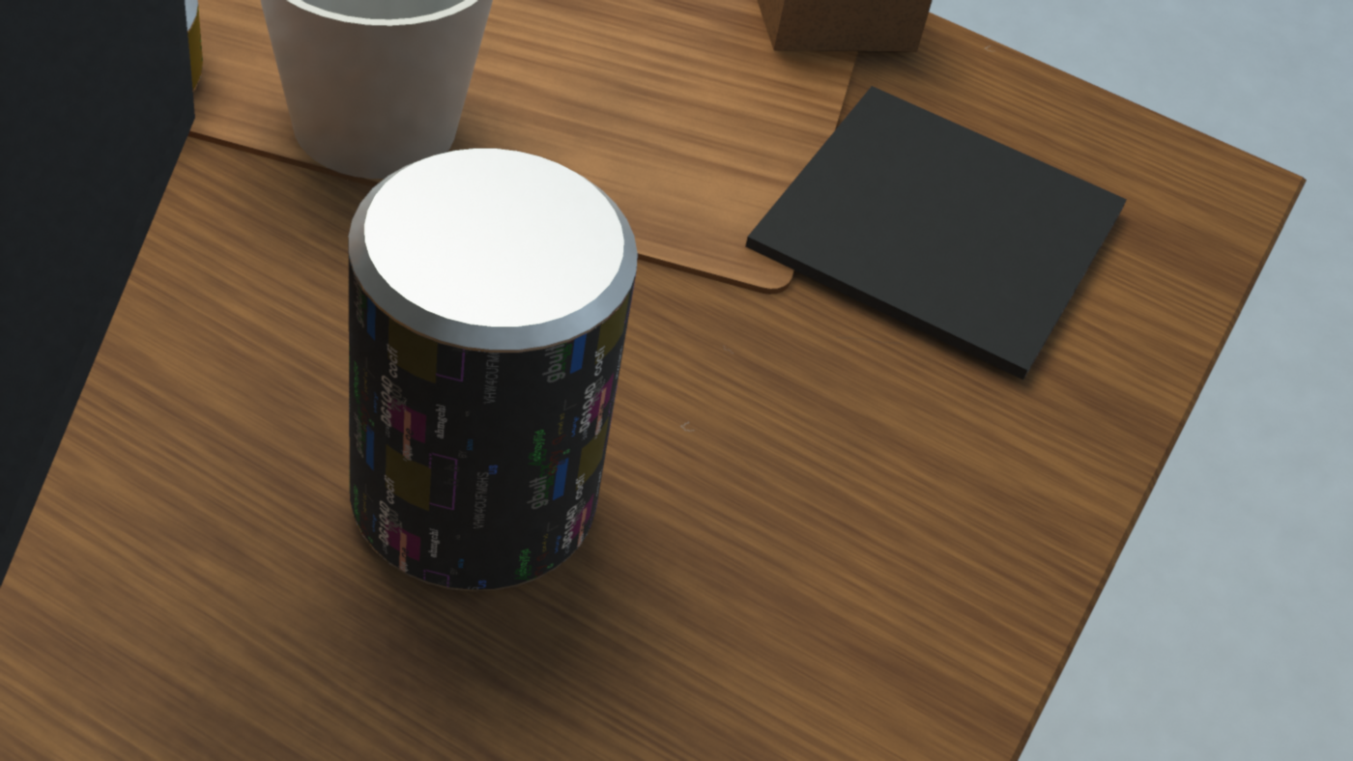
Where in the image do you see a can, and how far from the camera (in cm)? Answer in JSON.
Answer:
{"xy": [483, 363], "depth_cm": 41.7}

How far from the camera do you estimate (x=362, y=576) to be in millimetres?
492

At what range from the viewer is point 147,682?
459 millimetres

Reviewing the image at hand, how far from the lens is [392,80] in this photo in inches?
22.06

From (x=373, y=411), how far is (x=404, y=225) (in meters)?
0.05

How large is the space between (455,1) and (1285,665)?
1316 mm

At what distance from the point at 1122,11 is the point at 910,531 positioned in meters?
2.02

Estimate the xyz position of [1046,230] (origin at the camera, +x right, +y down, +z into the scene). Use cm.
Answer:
(13.5, -5.5, 62.5)

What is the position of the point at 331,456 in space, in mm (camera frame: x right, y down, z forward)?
(-105, 23, 519)

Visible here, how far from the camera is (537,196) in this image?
447 mm

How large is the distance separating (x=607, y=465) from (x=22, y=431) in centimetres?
21.9

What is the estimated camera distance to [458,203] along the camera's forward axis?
441 millimetres

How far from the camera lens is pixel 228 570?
1.597 ft

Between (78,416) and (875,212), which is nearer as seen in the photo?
(78,416)

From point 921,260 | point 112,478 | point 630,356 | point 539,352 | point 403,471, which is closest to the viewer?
point 539,352

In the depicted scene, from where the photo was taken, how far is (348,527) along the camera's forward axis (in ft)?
1.65

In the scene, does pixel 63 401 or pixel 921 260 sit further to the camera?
pixel 921 260

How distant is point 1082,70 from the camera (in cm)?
228.1
